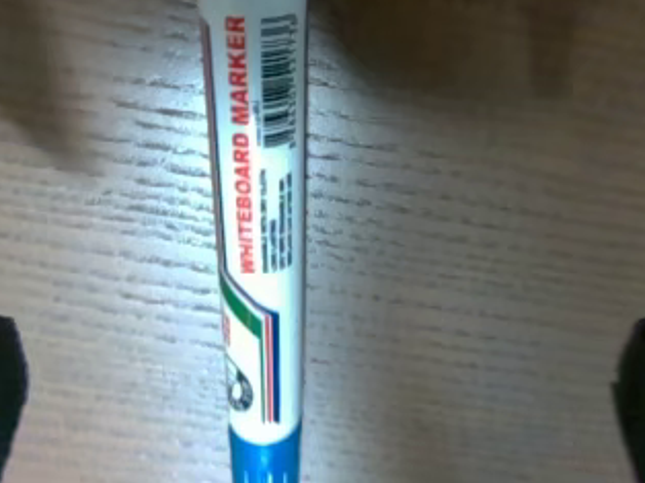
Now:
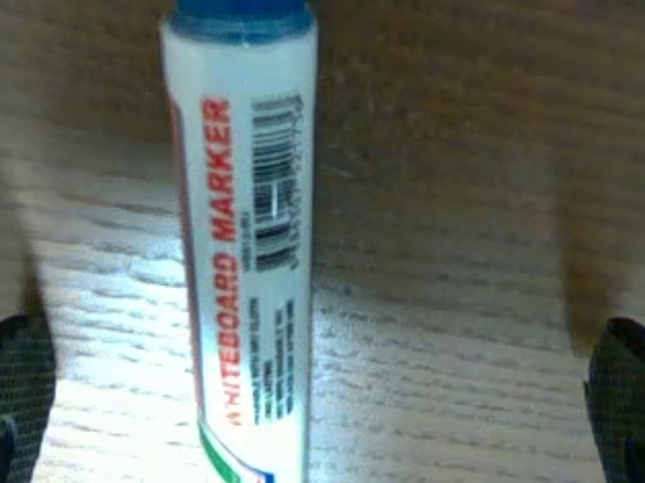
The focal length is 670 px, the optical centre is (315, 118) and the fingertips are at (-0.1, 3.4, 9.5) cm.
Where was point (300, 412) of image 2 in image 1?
[298, 265]
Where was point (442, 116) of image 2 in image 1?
[402, 37]
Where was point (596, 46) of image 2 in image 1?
out of view
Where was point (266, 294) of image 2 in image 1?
[271, 167]
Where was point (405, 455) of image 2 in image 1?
[382, 314]
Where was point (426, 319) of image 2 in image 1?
[394, 201]
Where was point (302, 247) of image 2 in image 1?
[297, 132]
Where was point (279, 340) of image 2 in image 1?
[281, 204]
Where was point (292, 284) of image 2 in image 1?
[291, 160]
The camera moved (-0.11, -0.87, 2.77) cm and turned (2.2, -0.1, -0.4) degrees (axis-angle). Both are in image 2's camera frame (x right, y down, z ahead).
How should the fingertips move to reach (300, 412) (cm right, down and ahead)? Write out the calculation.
Same point in image 1: (298, 265)
Lens distortion: small
Without the rotation = (298, 265) rotated by (-2.2, 0.1, 0.4) degrees = (298, 292)
Shift in y = 292 - 412 = -120 px
Pixels from centre = 292 - 118 = 174 px
Depth = (focal length · move down - pixels from centre · move ahead) / shift = (670 · (-0.87) - 174 · 2.77) / (-120) = (-582.9 - 481.98) / (-120) = -1064.88 / (-120) = 8.9 cm
Right of the camera = (x - centre x) · depth / focal length = (300 - 315) · 8.9 / 670 = -0.2 cm
Down from the camera = (y - centre y) · depth / focal length = (412 - 118) · 8.9 / 670 = 3.9 cm
From the fingertips = (right, down, depth) - fingertips = (-0.2, 3.9, 8.9) - (-0.1, 3.4, 9.5) = (-0.1, 0.5, -0.6) cm
Between the fingers? yes
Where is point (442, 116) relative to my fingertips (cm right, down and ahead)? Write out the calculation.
Same point in image 1: (402, 37)
Lens distortion: small
Without the rotation = (402, 37) rotated by (-2.2, 0.1, 0.4) degrees = (403, 64)
Shift in y = 64 - 116 = -52 px
Pixels from centre = 64 - 118 = -54 px
Depth = (focal length · move down - pixels from centre · move ahead) / shift = (670 · (-0.87) - (-54) · 2.77) / (-52) = (-582.9 - (-149.58)) / (-52) = -433.32 / (-52) = 8.3 cm
Right of the camera = (x - centre x) · depth / focal length = (442 - 315) · 8.3 / 670 = 1.6 cm
Down from the camera = (y - centre y) · depth / focal length = (116 - 118) · 8.3 / 670 = 0.0 cm
From the fingertips = (right, down, depth) - fingertips = (1.6, 0.0, 8.3) - (-0.1, 3.4, 9.5) = (1.7, -3.4, -1.2) cm
Between the fingers? no
